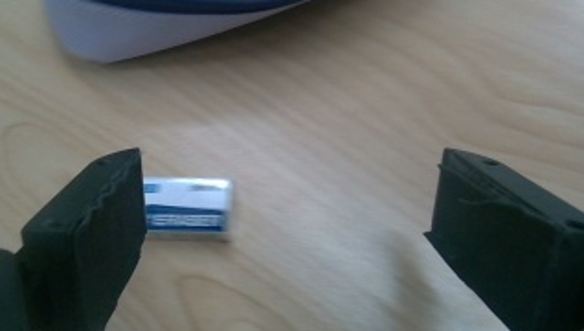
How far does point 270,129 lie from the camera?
0.146m

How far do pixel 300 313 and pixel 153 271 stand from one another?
4.6 cm

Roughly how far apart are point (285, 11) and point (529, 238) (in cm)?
13.8

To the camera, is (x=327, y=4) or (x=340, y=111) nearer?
(x=340, y=111)

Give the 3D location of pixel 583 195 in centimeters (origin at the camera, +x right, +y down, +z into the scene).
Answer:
(8.9, 0.9, 13.1)

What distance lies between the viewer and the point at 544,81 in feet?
0.502

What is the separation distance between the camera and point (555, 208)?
0.070 metres

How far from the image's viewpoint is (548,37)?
16.3 centimetres

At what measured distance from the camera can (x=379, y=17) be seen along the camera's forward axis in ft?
0.563

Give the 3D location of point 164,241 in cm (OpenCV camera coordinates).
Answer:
(-4.1, 2.4, 12.5)

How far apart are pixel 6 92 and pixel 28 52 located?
2.4 cm

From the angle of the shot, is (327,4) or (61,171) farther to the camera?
(327,4)

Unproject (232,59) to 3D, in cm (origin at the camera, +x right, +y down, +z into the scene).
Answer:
(-2.5, -4.4, 16.3)

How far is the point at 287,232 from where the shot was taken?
4.99 inches

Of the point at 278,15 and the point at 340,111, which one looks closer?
the point at 340,111

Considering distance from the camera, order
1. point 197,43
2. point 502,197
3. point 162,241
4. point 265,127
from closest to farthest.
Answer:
point 502,197 < point 162,241 < point 265,127 < point 197,43

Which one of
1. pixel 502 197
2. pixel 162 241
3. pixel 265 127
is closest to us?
pixel 502 197

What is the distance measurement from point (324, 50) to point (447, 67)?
0.156 ft

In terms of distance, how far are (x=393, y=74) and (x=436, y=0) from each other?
4.7 cm

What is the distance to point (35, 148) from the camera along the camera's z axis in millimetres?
144

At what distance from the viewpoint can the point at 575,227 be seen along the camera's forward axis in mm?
67

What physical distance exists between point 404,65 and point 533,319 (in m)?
0.109

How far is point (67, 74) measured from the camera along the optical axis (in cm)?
16.2
